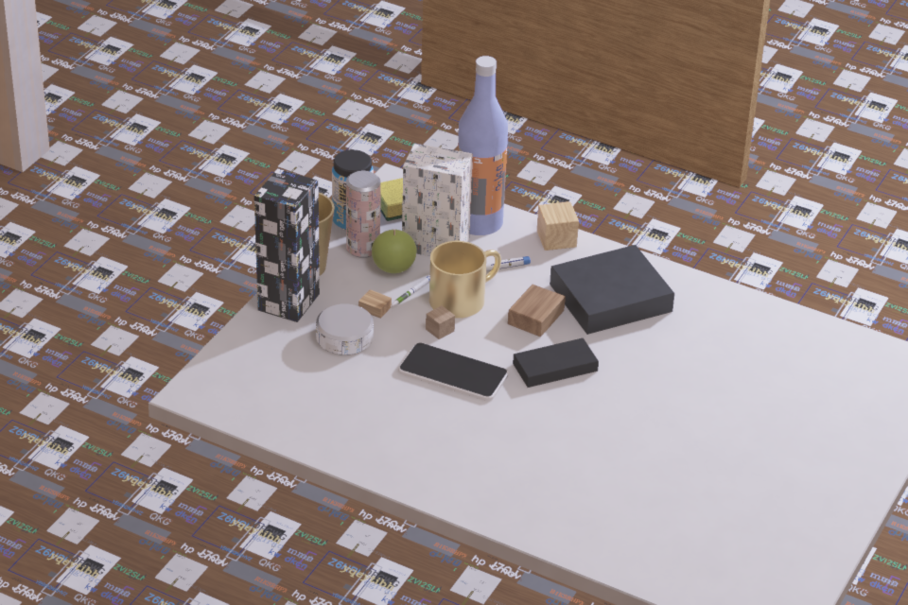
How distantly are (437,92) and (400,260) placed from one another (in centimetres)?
201.0

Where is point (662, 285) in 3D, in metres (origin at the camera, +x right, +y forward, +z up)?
(0.315, 3.514, 0.025)

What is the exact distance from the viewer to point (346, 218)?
3579 mm

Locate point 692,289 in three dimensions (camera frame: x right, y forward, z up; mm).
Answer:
(367, 3570, 20)

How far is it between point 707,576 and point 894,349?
1.889 ft

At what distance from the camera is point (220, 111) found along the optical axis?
5418 mm

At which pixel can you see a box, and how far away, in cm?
[612, 288], 350.5 cm

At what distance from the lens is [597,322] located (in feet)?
11.388

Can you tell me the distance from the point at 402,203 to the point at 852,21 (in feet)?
8.034

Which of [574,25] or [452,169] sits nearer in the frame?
[452,169]

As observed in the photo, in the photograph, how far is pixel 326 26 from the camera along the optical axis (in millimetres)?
5713

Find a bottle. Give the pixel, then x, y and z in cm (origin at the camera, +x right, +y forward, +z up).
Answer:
(485,150), at (4.9, 355.8, 23.2)

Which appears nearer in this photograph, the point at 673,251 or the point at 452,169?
the point at 452,169

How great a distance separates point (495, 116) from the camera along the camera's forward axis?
3.540 metres

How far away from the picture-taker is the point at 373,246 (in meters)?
3.559

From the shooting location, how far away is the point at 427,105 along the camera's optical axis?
5460 mm

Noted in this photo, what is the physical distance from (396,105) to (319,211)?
6.320 ft

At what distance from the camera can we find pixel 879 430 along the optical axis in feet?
10.924
